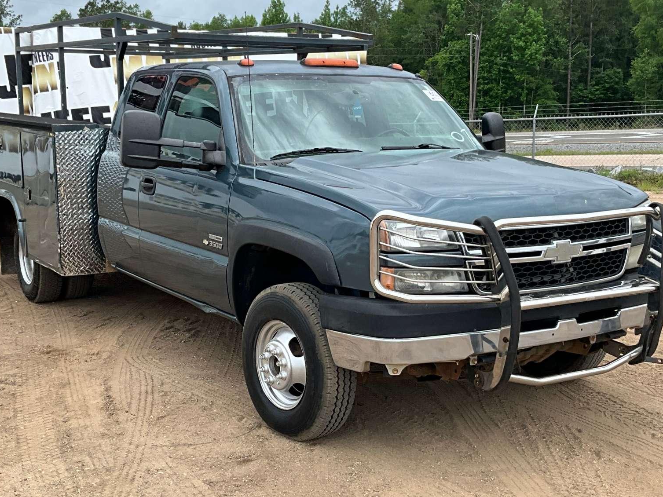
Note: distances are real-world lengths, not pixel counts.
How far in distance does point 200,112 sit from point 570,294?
269cm

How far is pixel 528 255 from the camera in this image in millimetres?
4001

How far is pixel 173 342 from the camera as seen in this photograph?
661 cm

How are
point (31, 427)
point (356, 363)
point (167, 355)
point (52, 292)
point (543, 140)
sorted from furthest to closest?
point (543, 140) > point (52, 292) > point (167, 355) > point (31, 427) > point (356, 363)

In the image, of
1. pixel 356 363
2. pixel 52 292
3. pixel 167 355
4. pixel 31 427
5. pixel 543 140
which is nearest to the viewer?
pixel 356 363

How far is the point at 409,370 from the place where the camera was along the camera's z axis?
4.14 meters

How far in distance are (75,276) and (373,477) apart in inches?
172

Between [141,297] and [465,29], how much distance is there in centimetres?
6008

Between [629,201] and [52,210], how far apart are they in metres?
4.34

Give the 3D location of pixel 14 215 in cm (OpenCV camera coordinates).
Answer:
(-291, -30, 814)

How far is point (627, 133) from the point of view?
3843 cm

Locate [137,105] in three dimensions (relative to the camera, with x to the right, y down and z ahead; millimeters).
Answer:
(-1401, -1029, 6367)

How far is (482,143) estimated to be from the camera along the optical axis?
612 centimetres

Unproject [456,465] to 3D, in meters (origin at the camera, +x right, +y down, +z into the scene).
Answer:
(0.63, 1.09, 4.27)

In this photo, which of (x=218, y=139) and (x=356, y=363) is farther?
(x=218, y=139)

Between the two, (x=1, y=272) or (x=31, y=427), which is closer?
(x=31, y=427)

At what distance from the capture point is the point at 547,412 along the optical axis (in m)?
4.96

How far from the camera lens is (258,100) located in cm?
527

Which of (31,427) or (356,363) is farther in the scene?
(31,427)

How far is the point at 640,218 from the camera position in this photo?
14.5 ft

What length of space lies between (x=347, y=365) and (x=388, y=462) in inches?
25.6

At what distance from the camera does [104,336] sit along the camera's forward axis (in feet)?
22.5

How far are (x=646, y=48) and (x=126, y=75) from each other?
194 feet
